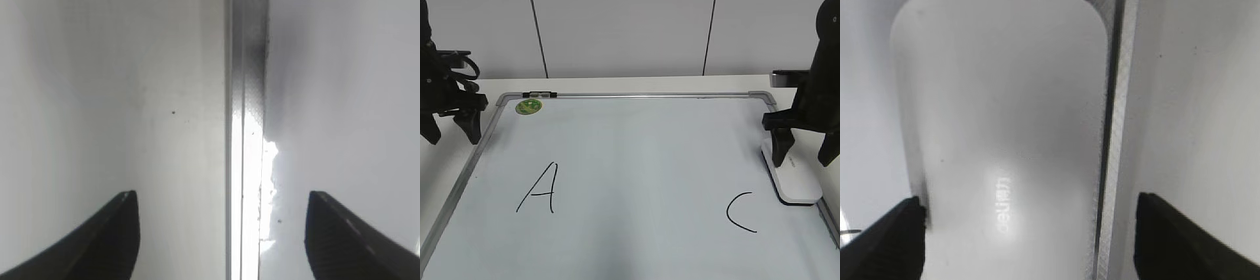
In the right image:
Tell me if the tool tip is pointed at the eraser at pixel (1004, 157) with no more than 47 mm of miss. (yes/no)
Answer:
yes
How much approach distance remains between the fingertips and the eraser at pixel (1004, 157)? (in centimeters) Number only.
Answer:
0.9
